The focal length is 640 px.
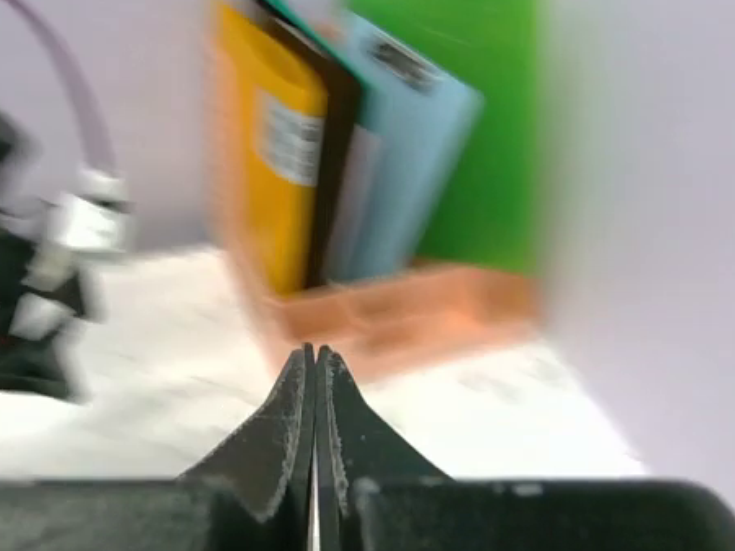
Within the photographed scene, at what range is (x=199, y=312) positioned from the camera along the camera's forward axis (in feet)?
2.465

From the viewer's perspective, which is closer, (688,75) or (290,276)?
(688,75)

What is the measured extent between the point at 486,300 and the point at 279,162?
33.2 centimetres

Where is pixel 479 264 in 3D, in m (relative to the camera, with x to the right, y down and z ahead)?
(0.131, -0.012, 0.762)

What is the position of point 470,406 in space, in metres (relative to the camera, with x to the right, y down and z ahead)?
(0.113, 0.146, 0.717)

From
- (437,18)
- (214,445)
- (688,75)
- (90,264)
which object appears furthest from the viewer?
(437,18)

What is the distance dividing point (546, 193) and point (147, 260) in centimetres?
49.4

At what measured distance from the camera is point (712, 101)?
0.545 m

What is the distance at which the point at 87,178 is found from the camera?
1.492ft

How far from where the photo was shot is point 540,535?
3.3 cm

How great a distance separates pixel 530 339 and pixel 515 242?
137 mm

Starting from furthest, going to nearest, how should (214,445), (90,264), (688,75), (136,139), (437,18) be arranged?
1. (136,139)
2. (437,18)
3. (214,445)
4. (688,75)
5. (90,264)

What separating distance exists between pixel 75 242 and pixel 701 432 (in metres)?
0.573

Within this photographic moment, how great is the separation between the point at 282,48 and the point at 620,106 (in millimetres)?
327

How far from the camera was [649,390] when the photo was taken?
66.0 centimetres

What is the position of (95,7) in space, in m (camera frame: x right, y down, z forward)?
(-0.287, -0.283, 0.653)

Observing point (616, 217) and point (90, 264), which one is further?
point (616, 217)

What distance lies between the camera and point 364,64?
666mm

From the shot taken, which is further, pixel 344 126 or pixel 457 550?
pixel 344 126

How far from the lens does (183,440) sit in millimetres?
625

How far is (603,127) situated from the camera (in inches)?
25.60

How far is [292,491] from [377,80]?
626 mm

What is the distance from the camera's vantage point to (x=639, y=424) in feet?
2.225
